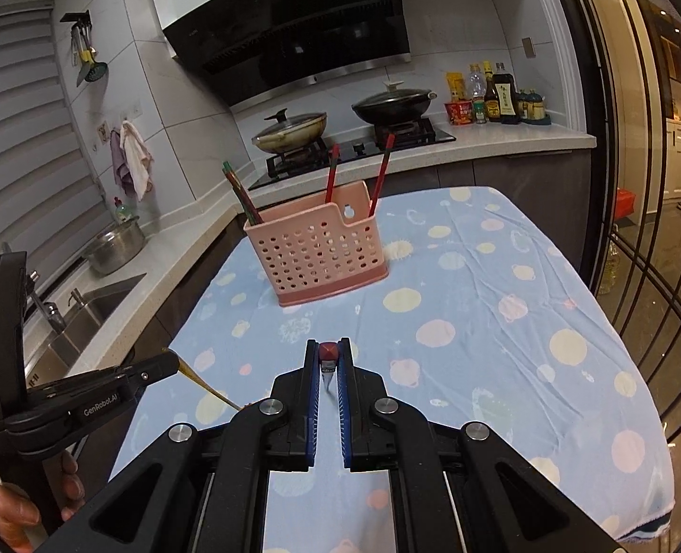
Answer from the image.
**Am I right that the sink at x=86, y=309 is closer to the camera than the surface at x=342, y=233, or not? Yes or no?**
No

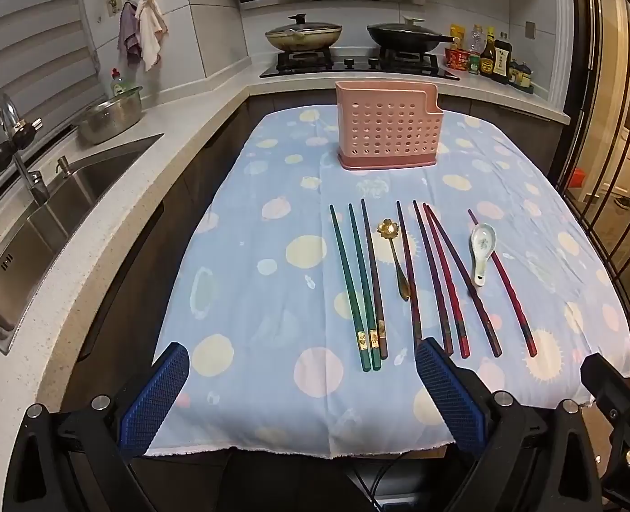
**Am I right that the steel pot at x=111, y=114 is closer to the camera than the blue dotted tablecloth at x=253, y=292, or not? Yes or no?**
No

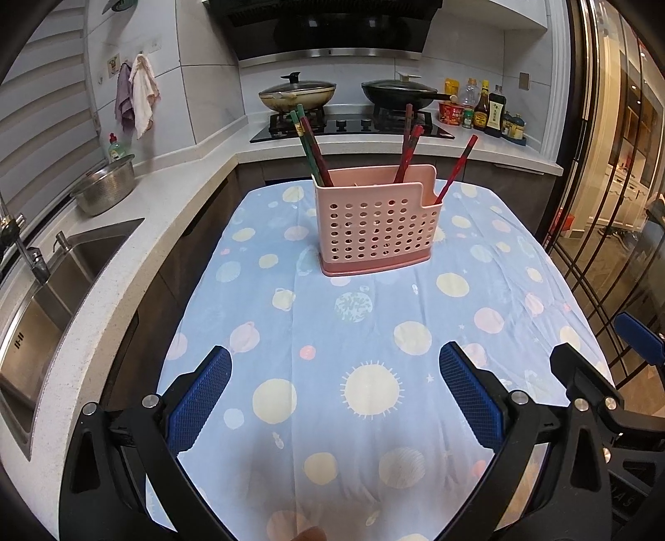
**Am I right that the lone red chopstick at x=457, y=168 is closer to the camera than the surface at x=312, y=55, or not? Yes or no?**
Yes

